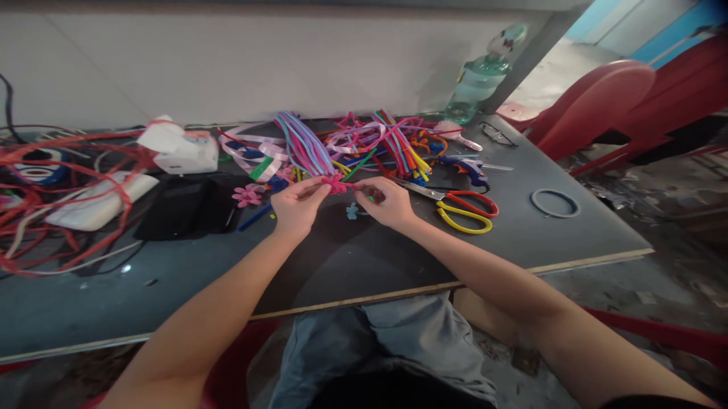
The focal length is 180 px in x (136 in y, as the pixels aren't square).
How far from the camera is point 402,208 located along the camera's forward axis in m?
0.267

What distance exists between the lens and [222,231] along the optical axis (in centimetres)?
31.3

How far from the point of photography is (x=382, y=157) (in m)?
0.435

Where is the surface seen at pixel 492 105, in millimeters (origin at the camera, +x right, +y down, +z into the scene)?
(405, -413, 545)

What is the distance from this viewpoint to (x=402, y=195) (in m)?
0.265

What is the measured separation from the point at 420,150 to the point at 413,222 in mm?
318

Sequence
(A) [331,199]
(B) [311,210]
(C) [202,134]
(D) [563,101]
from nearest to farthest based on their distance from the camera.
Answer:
(B) [311,210]
(A) [331,199]
(C) [202,134]
(D) [563,101]

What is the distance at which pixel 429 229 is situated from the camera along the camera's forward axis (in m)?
0.268

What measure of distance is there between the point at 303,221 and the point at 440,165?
0.350 m

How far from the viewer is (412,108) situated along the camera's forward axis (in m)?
0.537

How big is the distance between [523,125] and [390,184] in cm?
133.8

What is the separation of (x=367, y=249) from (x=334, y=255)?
5.6cm

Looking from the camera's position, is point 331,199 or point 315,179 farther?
point 331,199

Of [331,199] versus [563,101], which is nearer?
[331,199]

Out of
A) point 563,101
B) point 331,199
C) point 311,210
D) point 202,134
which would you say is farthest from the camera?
point 563,101

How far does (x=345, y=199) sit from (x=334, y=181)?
8.2 cm

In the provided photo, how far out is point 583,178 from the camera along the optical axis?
59.13 inches

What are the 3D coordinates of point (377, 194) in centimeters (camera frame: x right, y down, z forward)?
(3.0, -2.9, 32.2)

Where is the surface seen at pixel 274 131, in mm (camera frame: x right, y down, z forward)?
(-260, -301, 534)

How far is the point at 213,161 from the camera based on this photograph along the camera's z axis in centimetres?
37.4

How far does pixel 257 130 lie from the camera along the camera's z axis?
0.552 m

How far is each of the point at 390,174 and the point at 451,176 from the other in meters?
0.143
